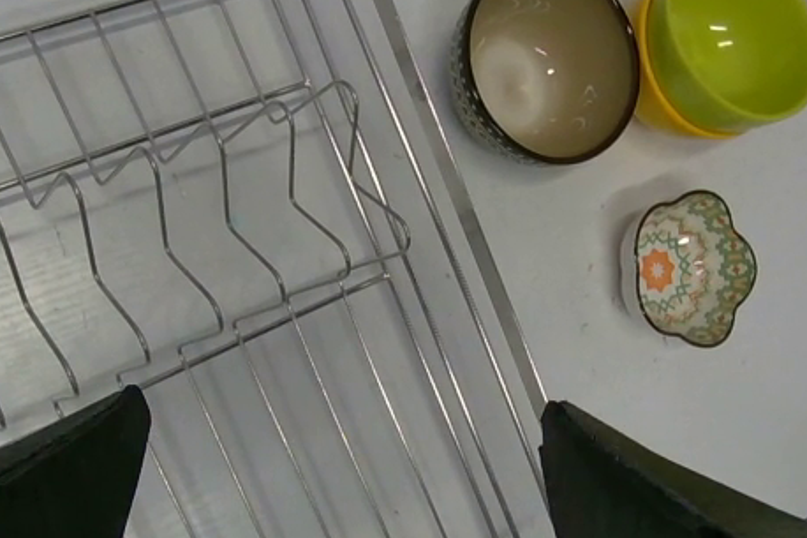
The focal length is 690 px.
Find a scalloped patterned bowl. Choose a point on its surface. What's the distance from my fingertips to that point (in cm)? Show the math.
Where the fingertips would meet: pixel (341, 413), depth ≈ 14.9 cm
Scalloped patterned bowl: pixel (686, 260), depth ≈ 46.8 cm
Forward = object depth - fingertip depth = 46.8 - 14.9 = 31.9 cm
Right of the fingertips ≈ 22.2 cm
Down from the fingertips ≈ -6.6 cm
Straight-line distance = sqrt(forward^2 + right^2 + down^2) = sqrt(31.9^2 + 22.2^2 + (-6.6)^2) = 39.4 cm
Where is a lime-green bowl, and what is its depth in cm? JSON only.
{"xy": [733, 34], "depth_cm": 42.9}
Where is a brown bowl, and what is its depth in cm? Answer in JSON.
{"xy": [545, 44], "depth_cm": 41.6}
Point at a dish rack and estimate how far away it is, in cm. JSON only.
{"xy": [118, 154], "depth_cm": 35.0}
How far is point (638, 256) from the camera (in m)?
0.457
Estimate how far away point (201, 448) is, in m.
0.366
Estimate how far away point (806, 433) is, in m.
0.522
